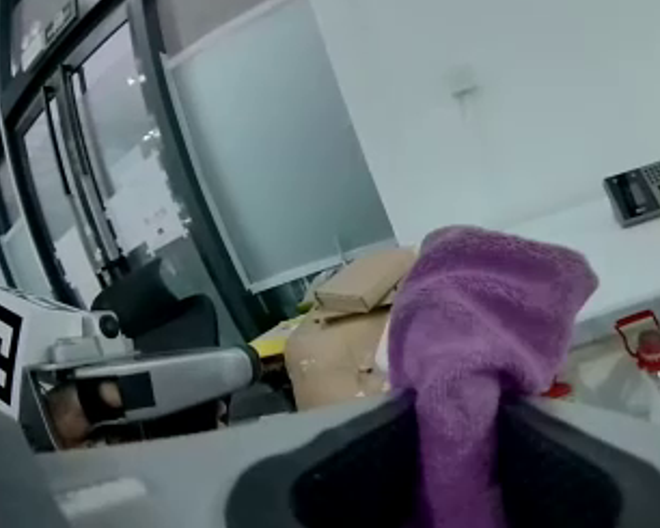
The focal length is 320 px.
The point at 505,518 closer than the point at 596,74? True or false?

true

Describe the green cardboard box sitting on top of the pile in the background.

The cardboard box on top of the pile is brown, not green.

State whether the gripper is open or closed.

The gripper is closed on the item it is holding.

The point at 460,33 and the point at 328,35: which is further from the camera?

Farther: the point at 328,35

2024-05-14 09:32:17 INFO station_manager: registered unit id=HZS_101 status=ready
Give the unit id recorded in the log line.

HZS_101

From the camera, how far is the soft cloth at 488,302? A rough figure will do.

It's about 10 centimetres away.

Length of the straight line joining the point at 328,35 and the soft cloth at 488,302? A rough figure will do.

It comes to 111 centimetres.

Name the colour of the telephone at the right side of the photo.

Dark grey or black

